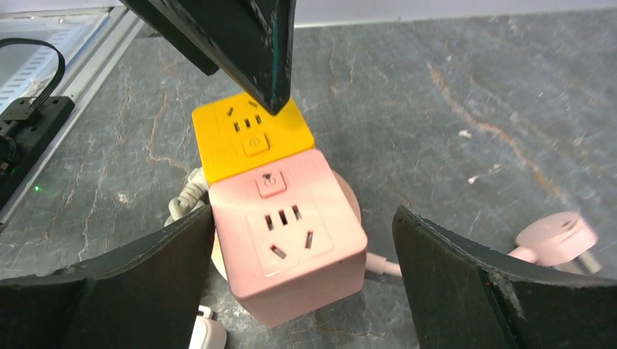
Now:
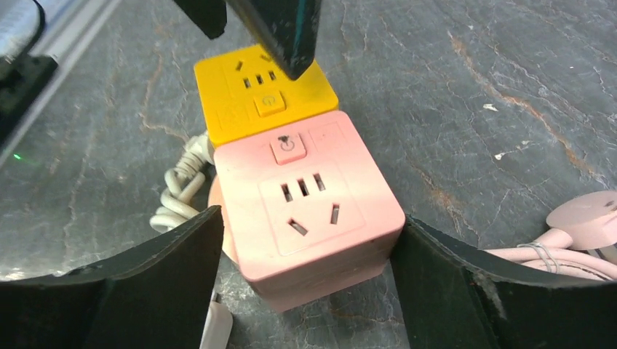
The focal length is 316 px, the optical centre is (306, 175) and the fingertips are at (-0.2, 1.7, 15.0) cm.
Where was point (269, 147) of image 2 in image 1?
[255, 184]
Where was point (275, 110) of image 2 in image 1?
[260, 151]
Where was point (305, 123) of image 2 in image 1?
[286, 161]
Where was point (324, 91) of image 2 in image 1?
[302, 133]
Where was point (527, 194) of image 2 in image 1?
[497, 215]
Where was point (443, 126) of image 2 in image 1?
[421, 152]
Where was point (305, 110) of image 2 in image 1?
[285, 150]
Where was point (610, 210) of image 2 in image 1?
[566, 230]
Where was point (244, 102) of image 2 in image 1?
[234, 144]
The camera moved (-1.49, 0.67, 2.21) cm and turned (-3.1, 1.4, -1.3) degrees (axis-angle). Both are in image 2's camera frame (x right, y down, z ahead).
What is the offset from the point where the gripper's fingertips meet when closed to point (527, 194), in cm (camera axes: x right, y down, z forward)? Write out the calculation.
Match in image 1: (497, 215)
Lens distortion: small
Corrected for the turn = (497, 215) rotated by (3.1, -1.4, 1.3) degrees = (485, 201)
Shift in x = 485 - 527 = -42 px
Pixels from centre = 485 - 306 = 179 px
Depth = (focal length × move right - pixels from centre × move ahead) / shift = (316 × (-1.49) - 179 × 2.21) / (-42) = (-470.84 - 395.59) / (-42) = -866.43 / (-42) = 20.6 cm
Right of the camera ≈ 14.6 cm
Down from the camera ≈ 1.2 cm
From the fingertips = (right, down, depth) - fingertips = (14.6, 1.2, 20.6) - (-0.2, 1.7, 15.0) = (14.8, -0.5, 5.6) cm
Between the fingers? no
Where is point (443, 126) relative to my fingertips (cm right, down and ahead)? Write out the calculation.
Match in image 1: (421, 152)
Lens distortion: small
Corrected for the turn = (421, 152) rotated by (3.1, -1.4, 1.3) degrees = (414, 138)
Shift in x = 414 - 443 = -29 px
Pixels from centre = 414 - 306 = 108 px
Depth = (focal length × move right - pixels from centre × move ahead) / shift = (316 × (-1.49) - 108 × 2.21) / (-29) = (-470.84 - 238.68) / (-29) = -709.52 / (-29) = 24.5 cm
Right of the camera = (x - centre x) × depth / focal length = (443 - 306) × 24.5 / 316 = 10.6 cm
Down from the camera = (y - centre y) × depth / focal length = (126 - 175) × 24.5 / 316 = -3.8 cm
From the fingertips = (right, down, depth) - fingertips = (10.6, -3.8, 24.5) - (-0.2, 1.7, 15.0) = (10.8, -5.5, 9.5) cm
Between the fingers? no
